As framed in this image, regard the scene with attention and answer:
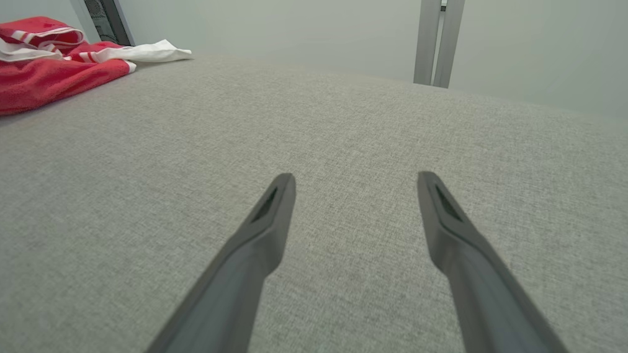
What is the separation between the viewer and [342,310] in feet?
0.452

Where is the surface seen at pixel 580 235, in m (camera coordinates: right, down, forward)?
(0.143, 0.032, 0.151)

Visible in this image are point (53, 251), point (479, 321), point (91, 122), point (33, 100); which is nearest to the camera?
point (479, 321)

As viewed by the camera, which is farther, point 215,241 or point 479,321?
point 215,241

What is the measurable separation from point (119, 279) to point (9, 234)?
0.328 ft

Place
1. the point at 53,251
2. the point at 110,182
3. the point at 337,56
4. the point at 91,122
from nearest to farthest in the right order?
the point at 53,251 → the point at 110,182 → the point at 91,122 → the point at 337,56

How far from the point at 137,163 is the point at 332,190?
15.3 cm

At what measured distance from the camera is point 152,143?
263 mm

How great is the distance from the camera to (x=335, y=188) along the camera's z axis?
0.645 ft

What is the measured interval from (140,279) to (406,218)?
0.143 m

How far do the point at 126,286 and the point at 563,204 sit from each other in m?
0.244

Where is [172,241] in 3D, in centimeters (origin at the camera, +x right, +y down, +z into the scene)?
(-7.8, 3.6, 18.0)

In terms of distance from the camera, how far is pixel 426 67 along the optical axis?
0.614m

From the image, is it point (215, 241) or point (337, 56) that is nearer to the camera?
point (215, 241)

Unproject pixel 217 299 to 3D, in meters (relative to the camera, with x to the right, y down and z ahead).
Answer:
(-0.020, 0.026, 0.067)

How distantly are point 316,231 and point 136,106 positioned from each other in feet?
0.854

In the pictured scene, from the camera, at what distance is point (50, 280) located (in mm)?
173

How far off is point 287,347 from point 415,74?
626 mm

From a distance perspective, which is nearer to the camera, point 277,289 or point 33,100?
point 277,289

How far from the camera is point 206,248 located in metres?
0.174

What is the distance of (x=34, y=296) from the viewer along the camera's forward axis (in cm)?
16.7

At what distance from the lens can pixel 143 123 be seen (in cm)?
29.4

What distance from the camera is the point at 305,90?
1.069 feet
